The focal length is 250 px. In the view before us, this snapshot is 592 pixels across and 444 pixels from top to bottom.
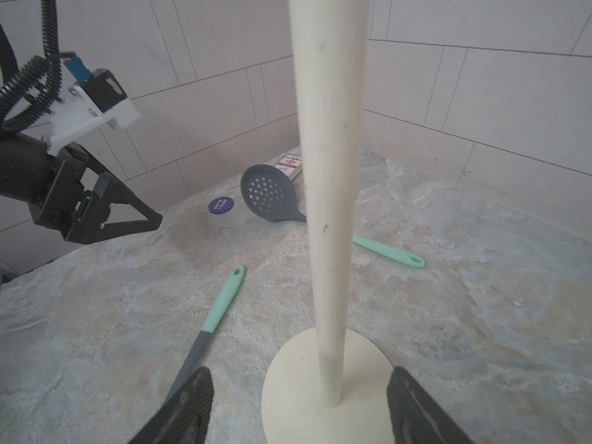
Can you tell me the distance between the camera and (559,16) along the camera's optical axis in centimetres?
30.6

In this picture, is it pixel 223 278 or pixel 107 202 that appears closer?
pixel 107 202

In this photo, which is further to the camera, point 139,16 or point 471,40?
point 139,16

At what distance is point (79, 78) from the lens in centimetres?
24.0

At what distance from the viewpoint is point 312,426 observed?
23.2cm

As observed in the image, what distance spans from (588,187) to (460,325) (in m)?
0.267

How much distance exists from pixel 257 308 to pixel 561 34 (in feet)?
1.606

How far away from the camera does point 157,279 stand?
0.388 m

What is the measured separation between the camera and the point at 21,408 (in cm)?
27.1

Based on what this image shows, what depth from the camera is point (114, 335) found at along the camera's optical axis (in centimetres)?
32.6

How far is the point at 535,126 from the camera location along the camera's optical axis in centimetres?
35.8

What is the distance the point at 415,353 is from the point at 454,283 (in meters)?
0.115

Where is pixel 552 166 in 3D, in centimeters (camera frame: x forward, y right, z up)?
(36.0, 37.1, 7.4)

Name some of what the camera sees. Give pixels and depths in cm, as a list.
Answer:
- pole (328,191): 8.3 cm

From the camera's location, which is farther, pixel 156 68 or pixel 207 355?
pixel 156 68

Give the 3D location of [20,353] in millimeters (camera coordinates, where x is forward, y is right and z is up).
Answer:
(321, -361, -160)

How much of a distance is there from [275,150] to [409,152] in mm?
362

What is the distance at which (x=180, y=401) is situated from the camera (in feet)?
0.234
